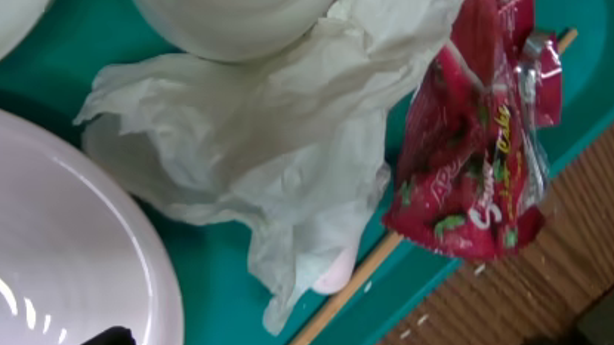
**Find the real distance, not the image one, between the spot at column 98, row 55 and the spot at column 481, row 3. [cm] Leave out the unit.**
13.9

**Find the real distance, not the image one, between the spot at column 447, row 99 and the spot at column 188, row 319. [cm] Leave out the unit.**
15.1

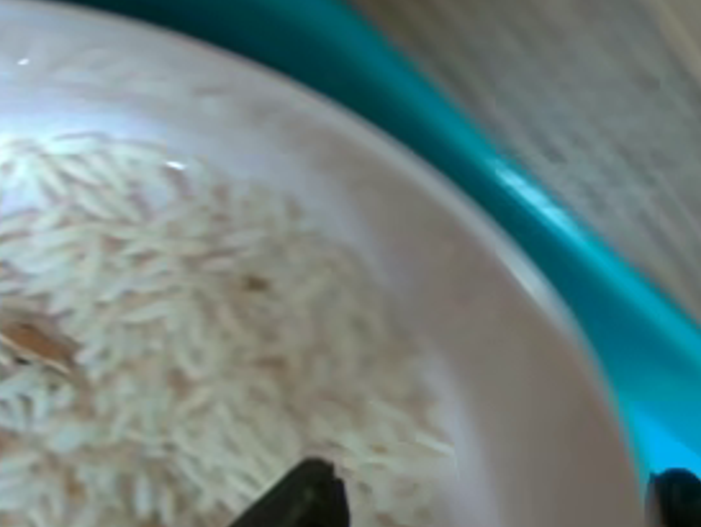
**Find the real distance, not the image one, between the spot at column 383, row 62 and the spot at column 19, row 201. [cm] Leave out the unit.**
4.9

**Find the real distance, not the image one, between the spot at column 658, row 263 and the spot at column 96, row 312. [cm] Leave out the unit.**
8.3

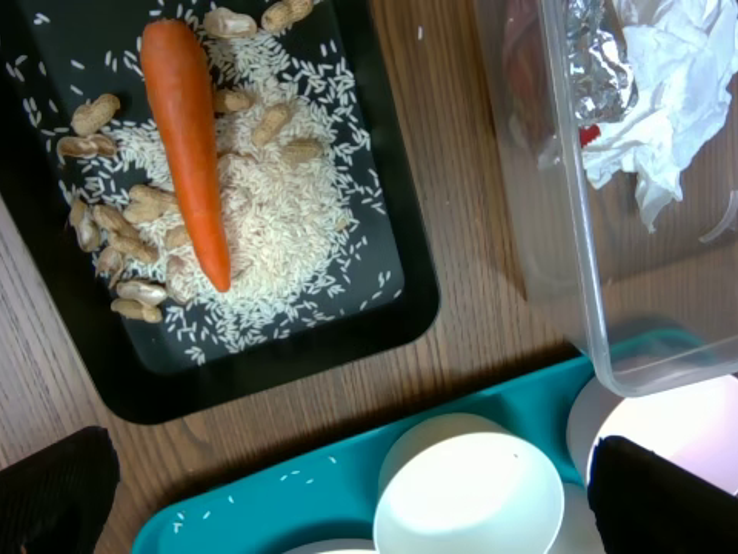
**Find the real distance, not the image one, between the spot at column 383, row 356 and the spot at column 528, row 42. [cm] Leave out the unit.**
19.2

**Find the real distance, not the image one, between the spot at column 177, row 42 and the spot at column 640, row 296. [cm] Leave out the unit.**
31.6

